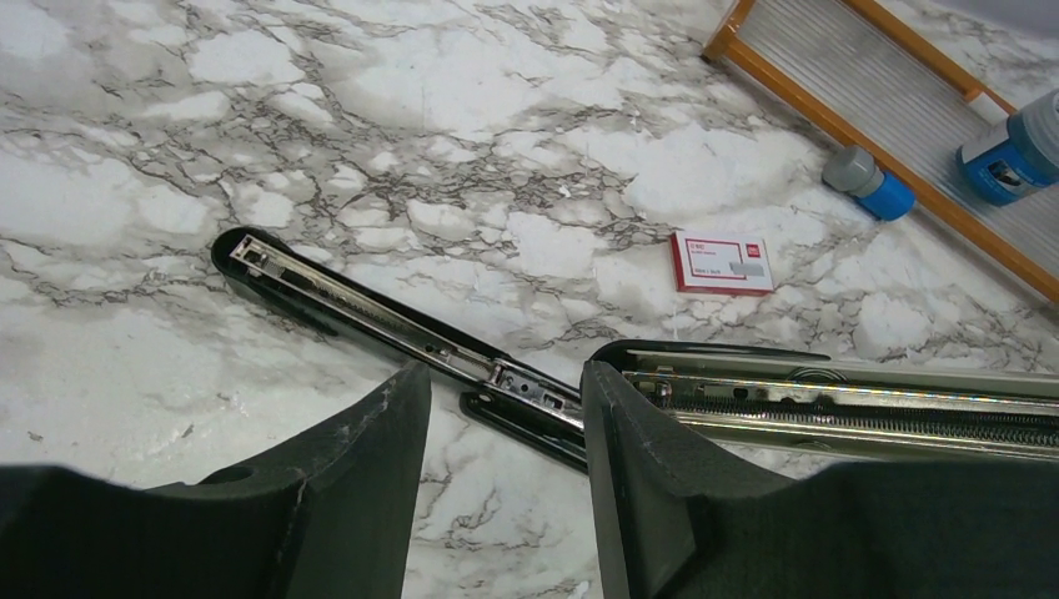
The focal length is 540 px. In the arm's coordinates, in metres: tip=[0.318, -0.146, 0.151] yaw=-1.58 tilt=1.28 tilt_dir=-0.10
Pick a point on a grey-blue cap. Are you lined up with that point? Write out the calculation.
Grey-blue cap: pixel (869, 181)
Spot straight below the gripper: (436, 444)
Gap right in the image ≈ 0.306 m
Gap up in the image ≈ 0.200 m
Image right, in the arm's axes = (cos(yaw), sin(yaw)) = (cos(-1.58), sin(-1.58)) = (-0.009, -1.000)
Image up, in the arm's axes = (-sin(yaw), cos(yaw)) = (1.000, -0.009)
Move = gap right × image right + gap up × image up = 0.306 × (-0.009, -1.000) + 0.200 × (1.000, -0.009) = (0.197, -0.308) m
New position = tip + move = (0.318, -0.146) + (0.197, -0.308) = (0.515, -0.454) m
Distance to move = √(0.197² + (-0.308)²) = 0.366 m
Lined up (within 0.02 m)? 0.366 ≥ 0.02, so no
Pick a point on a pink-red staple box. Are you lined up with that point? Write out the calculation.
Pink-red staple box: pixel (721, 261)
Spot straight below the gripper: (436, 444)
Gap right in the image ≈ 0.174 m
Gap up in the image ≈ 0.121 m
Image right, in the arm's axes = (cos(yaw), sin(yaw)) = (cos(-1.58), sin(-1.58)) = (-0.009, -1.000)
Image up, in the arm's axes = (-sin(yaw), cos(yaw)) = (1.000, -0.009)
Move = gap right × image right + gap up × image up = 0.174 × (-0.009, -1.000) + 0.121 × (1.000, -0.009) = (0.119, -0.175) m
New position = tip + move = (0.318, -0.146) + (0.119, -0.175) = (0.437, -0.321) m
Distance to move = √(0.119² + (-0.175)²) = 0.212 m
Lined up (within 0.02 m)? 0.212 ≥ 0.02, so no
